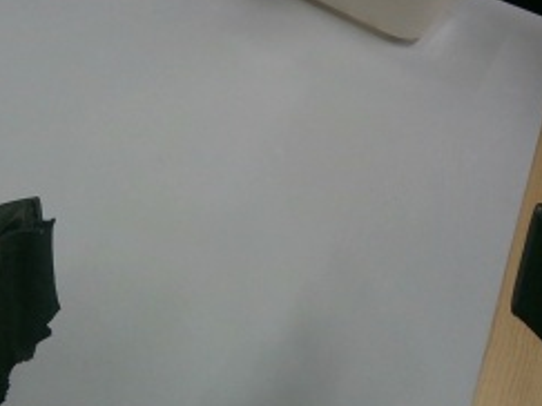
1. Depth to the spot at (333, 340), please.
17.9 cm
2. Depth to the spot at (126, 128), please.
23.0 cm
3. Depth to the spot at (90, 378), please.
14.6 cm
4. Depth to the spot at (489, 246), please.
23.9 cm
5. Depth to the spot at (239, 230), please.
20.4 cm
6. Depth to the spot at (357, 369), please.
17.4 cm
